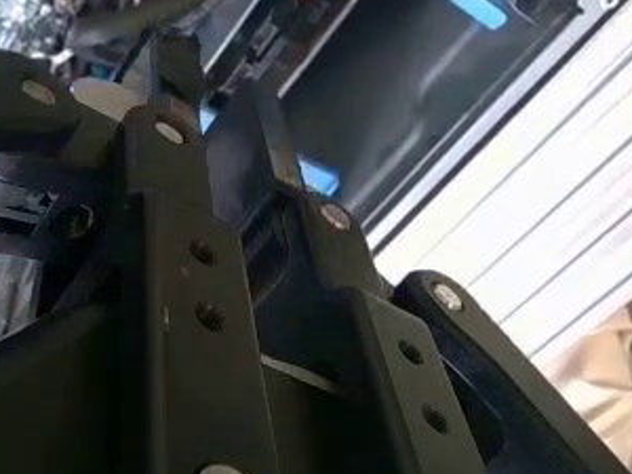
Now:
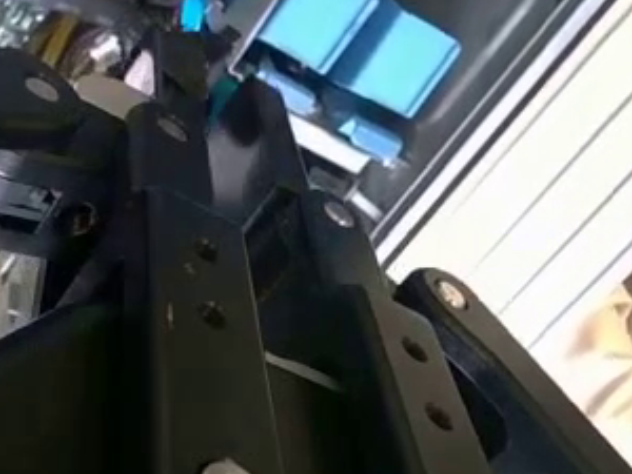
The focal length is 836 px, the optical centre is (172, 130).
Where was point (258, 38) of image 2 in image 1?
hidden
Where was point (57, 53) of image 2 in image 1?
hidden
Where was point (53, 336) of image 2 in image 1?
on the gripper
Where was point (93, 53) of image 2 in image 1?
hidden
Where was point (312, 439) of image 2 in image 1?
on the gripper
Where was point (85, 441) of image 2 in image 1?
on the gripper
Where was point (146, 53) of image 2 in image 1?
on the gripper
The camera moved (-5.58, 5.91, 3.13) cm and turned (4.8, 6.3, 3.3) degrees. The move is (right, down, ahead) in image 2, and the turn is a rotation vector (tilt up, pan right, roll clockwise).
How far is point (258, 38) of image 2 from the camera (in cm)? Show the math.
Match in image 1: hidden, so can't triangulate
Depth by eye ~ 22.6 cm
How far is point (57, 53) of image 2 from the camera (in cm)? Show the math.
Match in image 1: hidden, so can't triangulate
Depth by eye ~ 28.7 cm
